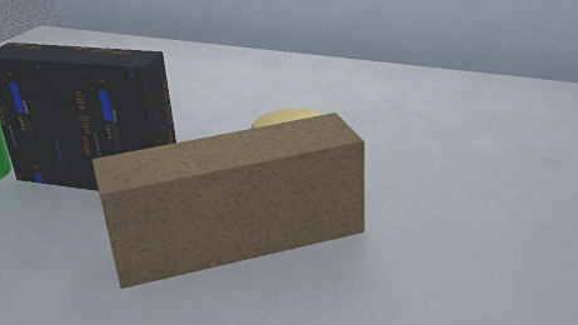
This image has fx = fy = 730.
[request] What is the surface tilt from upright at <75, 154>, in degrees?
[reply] 0
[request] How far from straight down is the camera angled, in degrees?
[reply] 62
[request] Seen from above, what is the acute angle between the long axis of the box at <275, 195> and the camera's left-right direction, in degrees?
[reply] 18
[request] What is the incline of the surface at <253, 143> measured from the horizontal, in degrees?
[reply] 0
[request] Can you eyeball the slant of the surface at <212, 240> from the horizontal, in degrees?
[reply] 90
